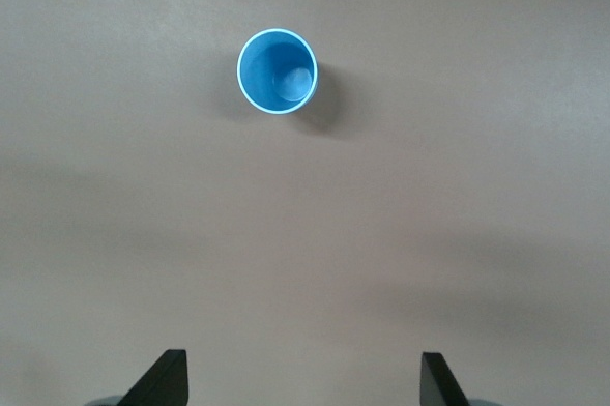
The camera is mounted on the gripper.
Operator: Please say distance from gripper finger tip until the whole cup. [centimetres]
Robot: Close to 39.4 cm.
